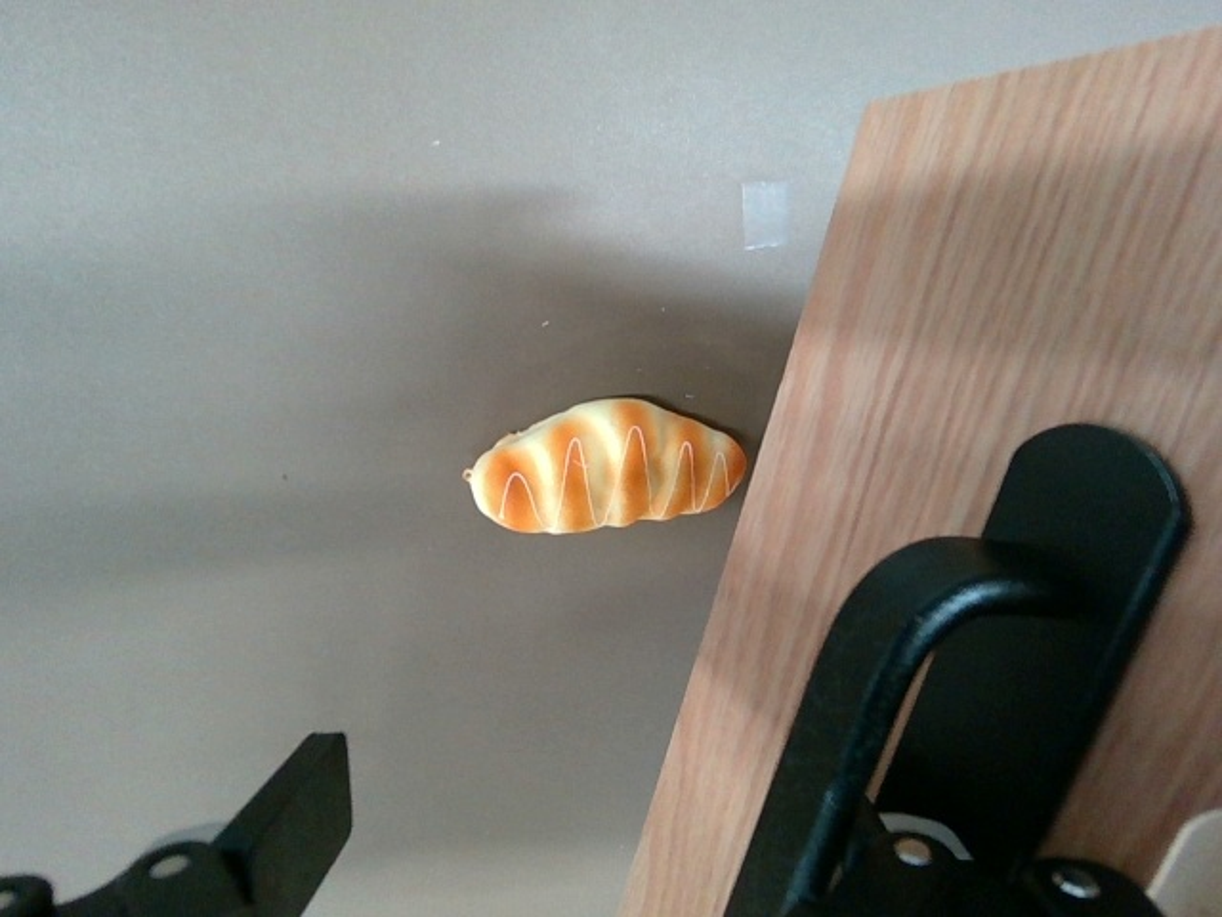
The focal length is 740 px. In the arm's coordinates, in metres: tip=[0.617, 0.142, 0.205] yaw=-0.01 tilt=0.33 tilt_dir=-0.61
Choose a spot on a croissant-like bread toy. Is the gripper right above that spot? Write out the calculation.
Croissant-like bread toy: pixel (608, 469)
Spot straight below the gripper: (468, 435)
Gap right in the image ≈ 0.058 m
Gap up in the image ≈ -0.009 m
Image right, in the arm's axes = (cos(yaw), sin(yaw)) = (cos(-0.01), sin(-0.01)) = (1.000, -0.010)
Image up, in the arm's axes = (-sin(yaw), cos(yaw)) = (0.010, 1.000)
Move = gap right × image right + gap up × image up = 0.058 × (1.000, -0.010) + (-0.009) × (0.010, 1.000) = (0.058, -0.010) m
Target = tip + move = (0.617, 0.142) + (0.058, -0.010) = (0.675, 0.132) m
Length of the move = √(0.058² + (-0.010)²) = 0.059 m
Lined up (within 0.02 m)? 0.059 ≥ 0.02, so no
